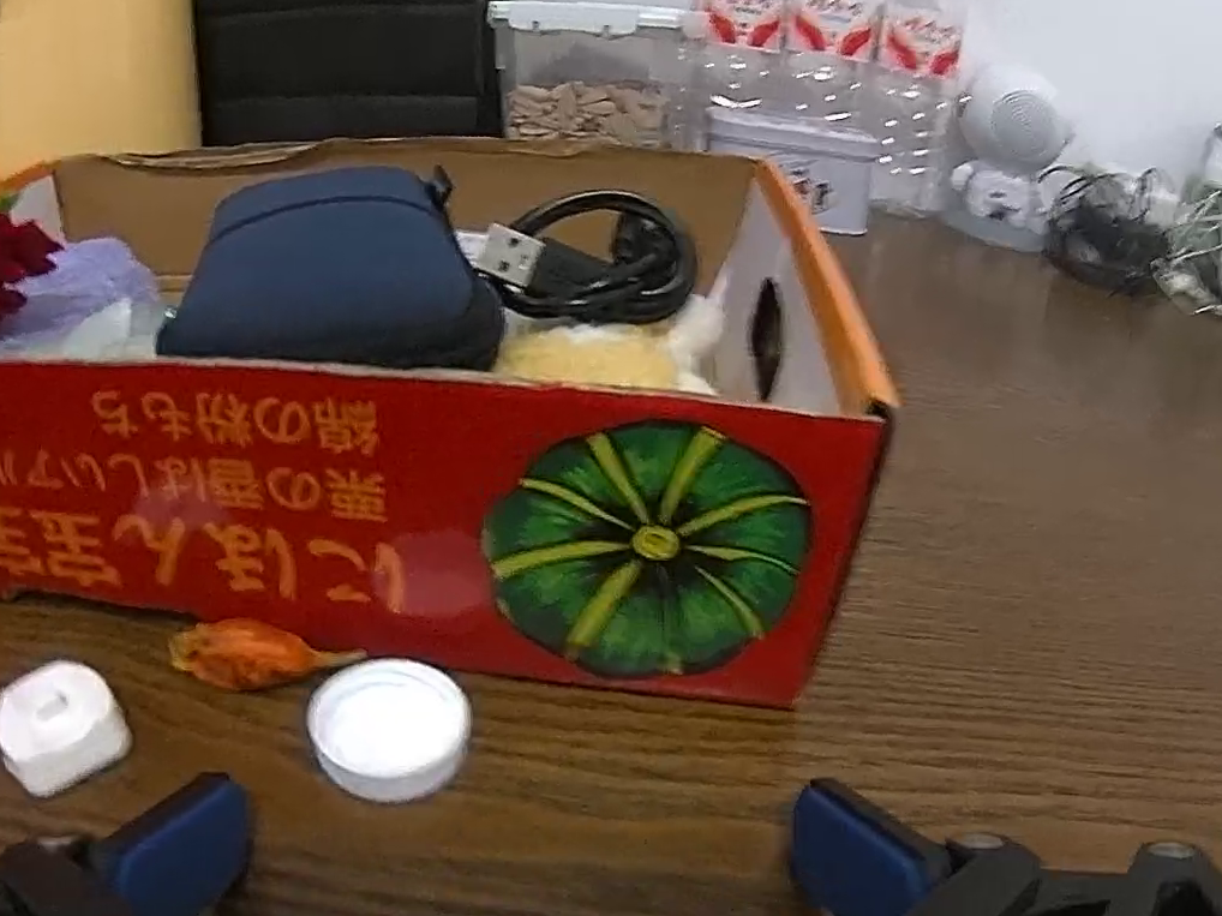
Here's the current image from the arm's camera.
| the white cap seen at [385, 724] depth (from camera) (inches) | 6.5 |
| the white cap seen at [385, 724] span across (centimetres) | 3.0 |
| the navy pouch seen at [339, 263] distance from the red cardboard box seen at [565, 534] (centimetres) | 7.7 |
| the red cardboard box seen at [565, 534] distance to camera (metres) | 0.161 |
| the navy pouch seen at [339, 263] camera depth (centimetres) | 17.8 |
